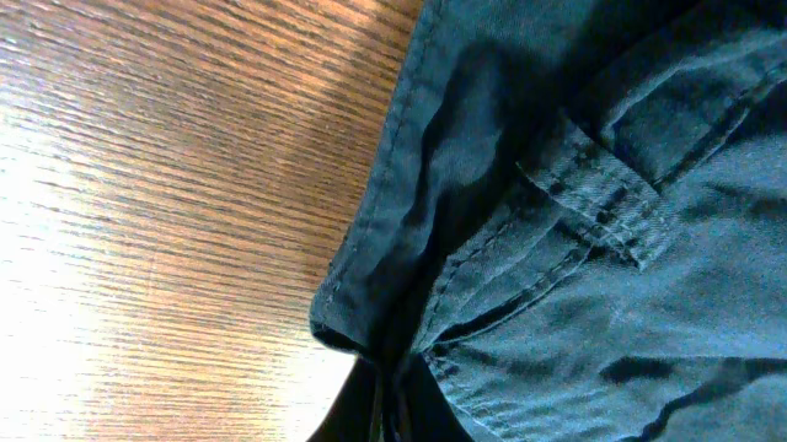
From where this photo was taken, how far away is the grey garment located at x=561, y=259 (centimetres)? Tell me briefly.
The depth is 9.3 cm.
The grey garment is the target. How far do I shift sideways and vertically to align (centimetres)? Tell me briefly.
Slide 4.0 cm right and 2.3 cm up.
